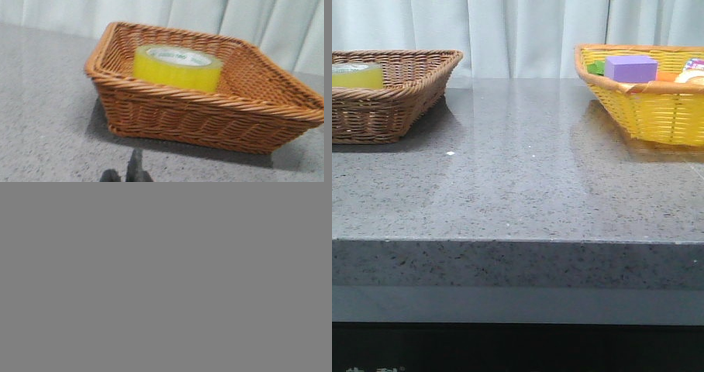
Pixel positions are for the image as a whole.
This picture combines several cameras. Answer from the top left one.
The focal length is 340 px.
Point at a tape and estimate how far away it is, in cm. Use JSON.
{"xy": [177, 68], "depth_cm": 38.4}
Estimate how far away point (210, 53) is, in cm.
60.7
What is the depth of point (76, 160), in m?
0.29
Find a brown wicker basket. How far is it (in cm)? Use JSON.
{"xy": [205, 114], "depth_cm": 31.3}
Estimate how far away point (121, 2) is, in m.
0.73
